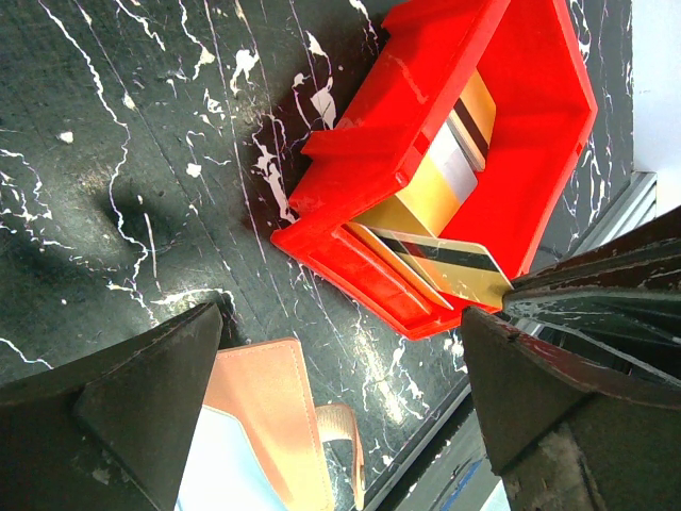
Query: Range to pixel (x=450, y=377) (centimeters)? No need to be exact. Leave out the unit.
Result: 35
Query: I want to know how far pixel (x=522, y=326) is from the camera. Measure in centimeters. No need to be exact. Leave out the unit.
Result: 40
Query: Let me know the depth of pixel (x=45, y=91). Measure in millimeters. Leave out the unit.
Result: 148
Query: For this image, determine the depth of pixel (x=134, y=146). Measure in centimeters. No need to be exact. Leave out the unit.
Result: 17
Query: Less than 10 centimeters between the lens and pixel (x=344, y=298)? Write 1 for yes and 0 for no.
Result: 0
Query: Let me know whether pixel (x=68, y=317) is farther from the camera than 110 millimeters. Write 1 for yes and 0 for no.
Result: 1
